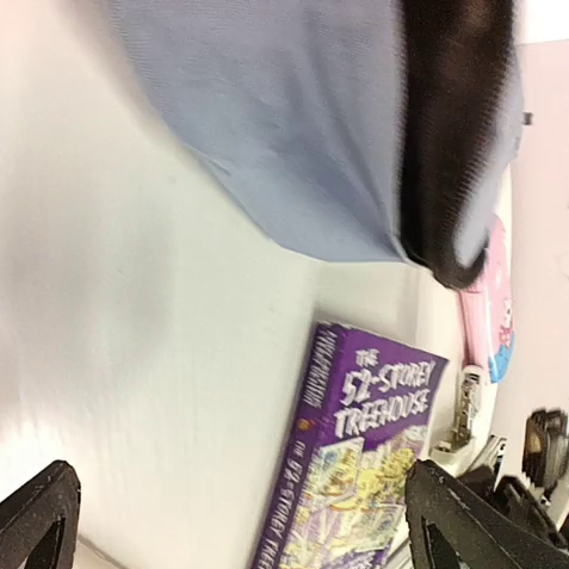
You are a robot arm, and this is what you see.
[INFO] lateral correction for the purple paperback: right
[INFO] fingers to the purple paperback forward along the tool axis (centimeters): 10.7
